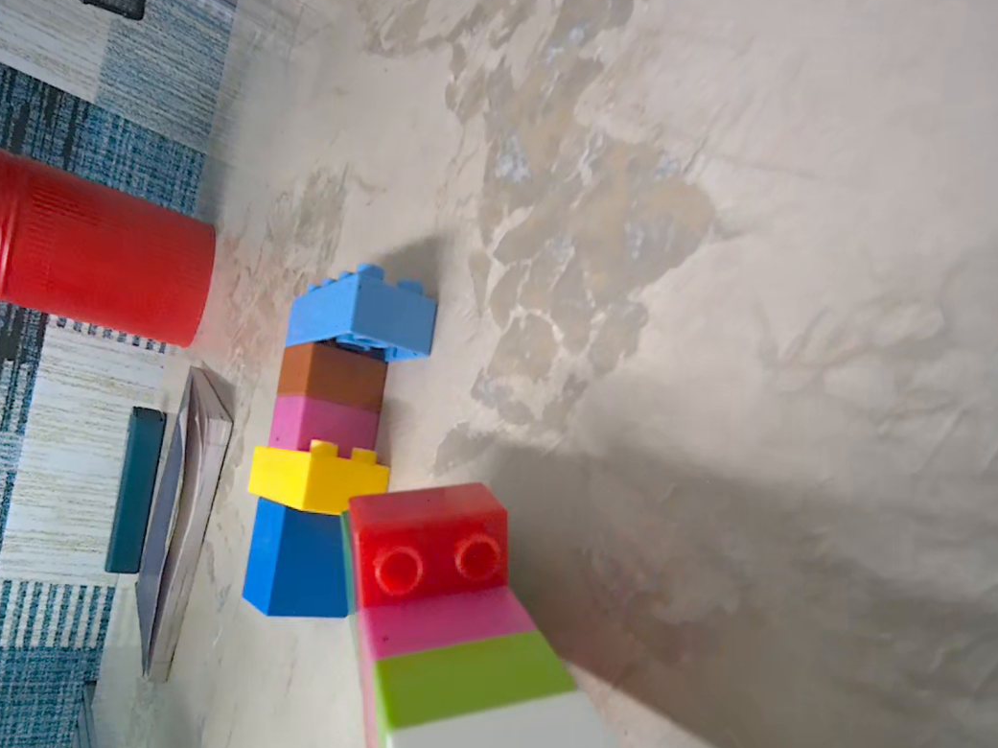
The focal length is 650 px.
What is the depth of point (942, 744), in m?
0.098
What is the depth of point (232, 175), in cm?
53.6
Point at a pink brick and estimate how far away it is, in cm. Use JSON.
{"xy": [308, 418], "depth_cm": 24.2}
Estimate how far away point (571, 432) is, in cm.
17.2
